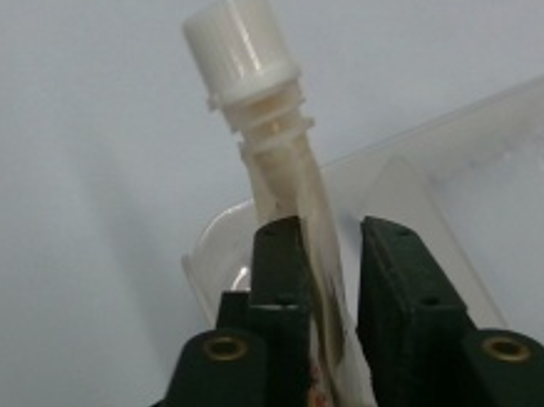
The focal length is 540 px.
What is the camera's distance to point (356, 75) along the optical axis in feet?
0.954

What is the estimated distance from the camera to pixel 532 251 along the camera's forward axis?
26.4cm

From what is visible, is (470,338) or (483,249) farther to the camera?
(483,249)

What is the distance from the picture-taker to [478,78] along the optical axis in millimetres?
299

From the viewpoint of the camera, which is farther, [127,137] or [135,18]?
[135,18]

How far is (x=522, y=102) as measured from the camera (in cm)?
27.4

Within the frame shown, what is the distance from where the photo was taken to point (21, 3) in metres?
0.284

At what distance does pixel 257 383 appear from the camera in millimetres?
63

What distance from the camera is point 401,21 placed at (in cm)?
30.7

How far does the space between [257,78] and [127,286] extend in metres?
0.163

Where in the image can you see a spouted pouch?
(306, 239)

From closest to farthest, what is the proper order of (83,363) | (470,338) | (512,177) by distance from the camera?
1. (470,338)
2. (83,363)
3. (512,177)

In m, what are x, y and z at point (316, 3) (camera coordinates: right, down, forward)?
(0.025, -0.111, 0.305)

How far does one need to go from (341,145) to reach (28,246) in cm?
15.4

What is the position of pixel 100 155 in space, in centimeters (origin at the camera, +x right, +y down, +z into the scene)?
(-8.1, -2.3, 25.8)

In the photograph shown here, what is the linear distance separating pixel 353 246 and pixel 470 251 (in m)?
0.059

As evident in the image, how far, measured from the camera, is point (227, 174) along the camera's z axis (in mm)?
261

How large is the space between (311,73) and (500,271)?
13.9 cm
